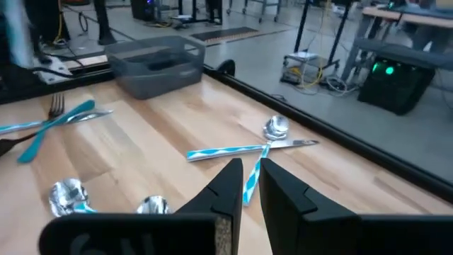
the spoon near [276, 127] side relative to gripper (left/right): right
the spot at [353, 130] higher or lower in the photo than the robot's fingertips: higher
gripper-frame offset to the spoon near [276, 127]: 2.7 in to the right, 3.4 in down and 11.1 in forward
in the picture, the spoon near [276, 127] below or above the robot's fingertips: above
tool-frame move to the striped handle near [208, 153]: 1.7 in to the left, 4.0 in down and 8.4 in forward
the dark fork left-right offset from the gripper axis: 12.9 in to the left
